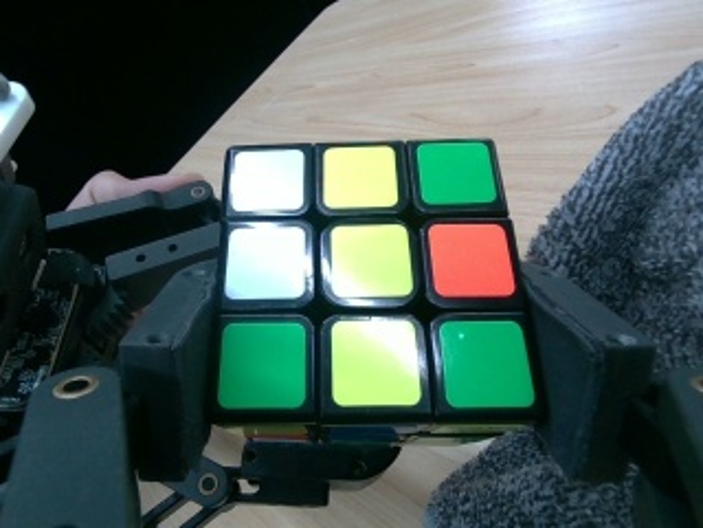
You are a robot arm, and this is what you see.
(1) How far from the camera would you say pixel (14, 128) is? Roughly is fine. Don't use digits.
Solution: ten centimetres
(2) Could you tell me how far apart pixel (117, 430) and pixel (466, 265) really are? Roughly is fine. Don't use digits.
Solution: six centimetres
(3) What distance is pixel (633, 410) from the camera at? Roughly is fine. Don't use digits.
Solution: seven centimetres
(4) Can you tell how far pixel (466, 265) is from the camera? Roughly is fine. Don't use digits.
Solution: nine centimetres
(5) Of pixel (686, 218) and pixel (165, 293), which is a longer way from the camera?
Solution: pixel (686, 218)
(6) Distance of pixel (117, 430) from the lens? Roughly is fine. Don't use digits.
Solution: six centimetres
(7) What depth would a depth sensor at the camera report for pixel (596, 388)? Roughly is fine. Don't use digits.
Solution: seven centimetres
